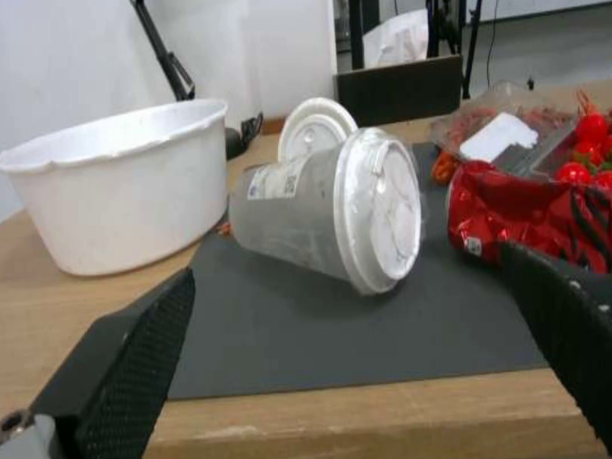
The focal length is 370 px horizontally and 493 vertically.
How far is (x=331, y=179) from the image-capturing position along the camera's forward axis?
231mm

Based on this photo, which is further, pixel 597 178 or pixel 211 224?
pixel 211 224

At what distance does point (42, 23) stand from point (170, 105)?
476mm

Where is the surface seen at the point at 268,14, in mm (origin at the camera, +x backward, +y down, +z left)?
(-681, -296, 69)

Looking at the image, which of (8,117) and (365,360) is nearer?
(365,360)

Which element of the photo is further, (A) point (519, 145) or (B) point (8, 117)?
(B) point (8, 117)

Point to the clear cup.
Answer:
[329,204]

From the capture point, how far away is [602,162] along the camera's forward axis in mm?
340

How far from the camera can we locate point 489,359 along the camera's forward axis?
19.8cm

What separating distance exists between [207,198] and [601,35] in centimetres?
311.5

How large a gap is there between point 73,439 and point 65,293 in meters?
0.326

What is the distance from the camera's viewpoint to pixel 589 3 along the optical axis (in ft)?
7.378

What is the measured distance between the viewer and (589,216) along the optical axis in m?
0.201

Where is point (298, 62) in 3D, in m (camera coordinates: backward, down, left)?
(-0.709, -0.240, 0.015)

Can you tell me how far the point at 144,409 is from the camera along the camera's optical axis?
88 millimetres

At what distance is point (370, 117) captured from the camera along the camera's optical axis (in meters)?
0.668

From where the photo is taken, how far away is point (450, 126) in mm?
402

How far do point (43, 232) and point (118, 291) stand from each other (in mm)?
86
